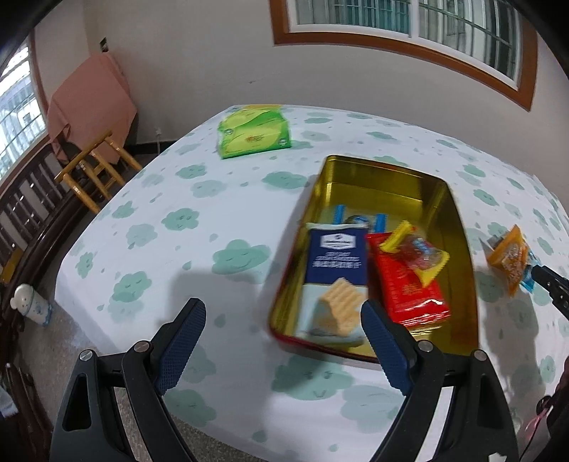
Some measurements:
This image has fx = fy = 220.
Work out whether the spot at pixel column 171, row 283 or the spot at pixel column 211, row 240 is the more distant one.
the spot at pixel column 211, row 240

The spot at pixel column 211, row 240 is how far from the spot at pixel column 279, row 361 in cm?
16.3 centimeters

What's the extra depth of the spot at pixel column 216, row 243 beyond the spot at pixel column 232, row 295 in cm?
4.4 centimeters

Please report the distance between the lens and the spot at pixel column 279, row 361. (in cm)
16.9 centimeters

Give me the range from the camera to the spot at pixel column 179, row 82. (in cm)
121.6 centimeters

